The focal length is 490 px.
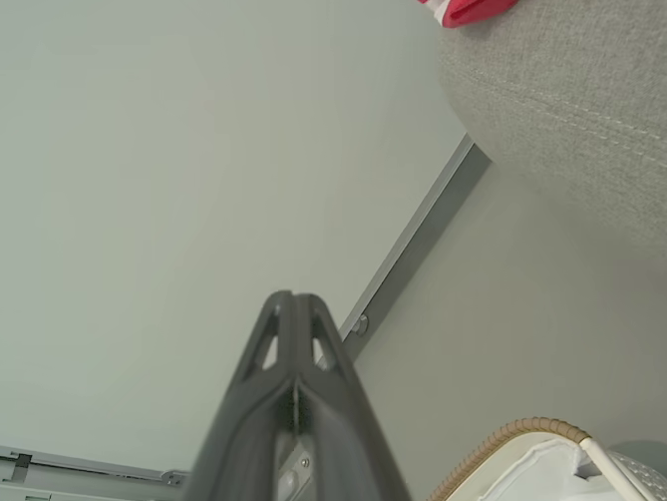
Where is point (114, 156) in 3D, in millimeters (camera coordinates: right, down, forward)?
(-276, -119, 592)

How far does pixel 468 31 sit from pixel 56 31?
0.45 meters

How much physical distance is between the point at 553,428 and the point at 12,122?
632 millimetres

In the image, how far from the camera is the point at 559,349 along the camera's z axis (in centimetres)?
56.7

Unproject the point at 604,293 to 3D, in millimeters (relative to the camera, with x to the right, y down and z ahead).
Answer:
(286, 47, 547)

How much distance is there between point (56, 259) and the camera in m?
0.63

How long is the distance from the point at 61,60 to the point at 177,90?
13.3cm

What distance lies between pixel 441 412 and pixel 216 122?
0.49 meters

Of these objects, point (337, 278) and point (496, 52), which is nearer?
point (496, 52)

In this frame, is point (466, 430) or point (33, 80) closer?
point (33, 80)

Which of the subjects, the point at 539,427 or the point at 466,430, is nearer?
the point at 539,427

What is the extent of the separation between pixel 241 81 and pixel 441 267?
408mm

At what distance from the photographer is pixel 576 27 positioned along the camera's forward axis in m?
0.23

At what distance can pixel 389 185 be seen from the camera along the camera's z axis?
0.72 metres

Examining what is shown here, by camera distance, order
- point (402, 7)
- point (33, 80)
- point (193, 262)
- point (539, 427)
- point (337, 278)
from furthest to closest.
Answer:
point (337, 278) → point (193, 262) → point (402, 7) → point (33, 80) → point (539, 427)

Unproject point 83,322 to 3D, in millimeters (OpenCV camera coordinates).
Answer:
(-371, 108, 687)

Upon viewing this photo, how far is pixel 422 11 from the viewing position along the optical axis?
617 millimetres

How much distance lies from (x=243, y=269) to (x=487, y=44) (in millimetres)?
501

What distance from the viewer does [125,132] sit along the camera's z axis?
1.912 ft

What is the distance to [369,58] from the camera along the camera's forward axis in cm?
62.7

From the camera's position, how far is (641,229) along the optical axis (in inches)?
9.08

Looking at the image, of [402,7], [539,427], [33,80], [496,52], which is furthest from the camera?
[402,7]

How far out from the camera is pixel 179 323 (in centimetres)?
73.5
